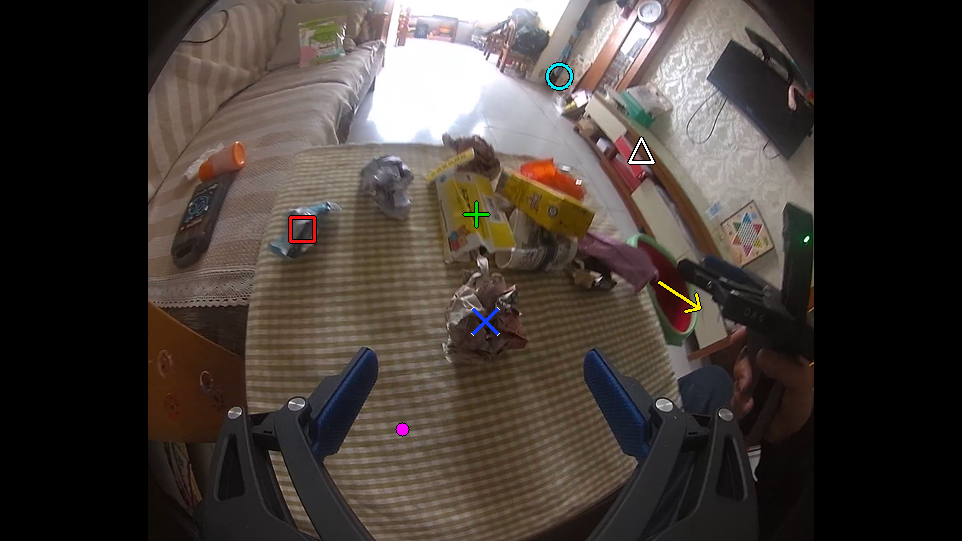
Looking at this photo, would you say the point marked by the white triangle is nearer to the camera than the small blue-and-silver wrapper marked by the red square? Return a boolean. false
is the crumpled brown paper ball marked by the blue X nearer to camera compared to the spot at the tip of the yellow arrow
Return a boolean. true
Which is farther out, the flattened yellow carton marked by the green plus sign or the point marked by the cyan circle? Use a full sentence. Of the flattened yellow carton marked by the green plus sign and the point marked by the cyan circle, the more distant from the viewpoint is the point marked by the cyan circle.
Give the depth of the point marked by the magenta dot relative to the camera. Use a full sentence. From the lens, the point marked by the magenta dot is about 7.2 inches away.
